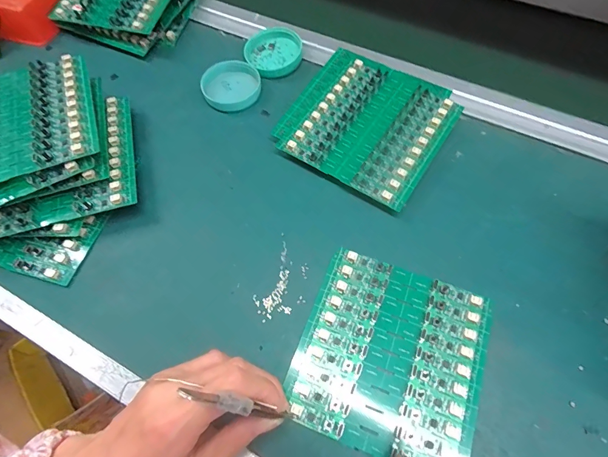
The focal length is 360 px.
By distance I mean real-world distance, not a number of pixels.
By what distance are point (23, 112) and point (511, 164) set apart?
1.526 ft

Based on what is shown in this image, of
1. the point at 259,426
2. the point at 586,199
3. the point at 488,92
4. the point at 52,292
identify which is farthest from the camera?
the point at 488,92

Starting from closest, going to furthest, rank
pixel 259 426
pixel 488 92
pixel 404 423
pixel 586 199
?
pixel 259 426 → pixel 404 423 → pixel 586 199 → pixel 488 92

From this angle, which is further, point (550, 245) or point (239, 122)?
point (239, 122)

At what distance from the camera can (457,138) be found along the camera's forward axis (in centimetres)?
36.6

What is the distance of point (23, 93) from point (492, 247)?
461 millimetres

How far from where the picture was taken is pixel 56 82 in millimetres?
350

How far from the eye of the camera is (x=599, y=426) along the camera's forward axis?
251mm

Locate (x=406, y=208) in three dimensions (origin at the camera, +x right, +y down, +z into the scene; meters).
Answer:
(0.097, -0.019, 0.339)

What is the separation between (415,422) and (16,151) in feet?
1.277

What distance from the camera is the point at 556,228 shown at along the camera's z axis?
32.9 centimetres

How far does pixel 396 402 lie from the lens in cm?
26.2

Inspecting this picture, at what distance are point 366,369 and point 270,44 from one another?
0.373 metres

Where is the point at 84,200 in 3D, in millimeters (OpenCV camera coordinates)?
(-192, -24, 314)

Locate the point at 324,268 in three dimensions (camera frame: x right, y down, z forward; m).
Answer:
(0.018, 0.035, 0.310)

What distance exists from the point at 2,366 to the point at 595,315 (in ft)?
4.446

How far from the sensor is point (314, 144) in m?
0.353

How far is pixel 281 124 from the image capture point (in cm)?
36.7

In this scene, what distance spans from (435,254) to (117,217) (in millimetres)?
297

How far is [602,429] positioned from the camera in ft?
0.823

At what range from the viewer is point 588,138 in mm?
366

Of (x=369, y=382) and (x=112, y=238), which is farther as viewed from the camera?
(x=112, y=238)

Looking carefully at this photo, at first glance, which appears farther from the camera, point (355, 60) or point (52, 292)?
point (355, 60)
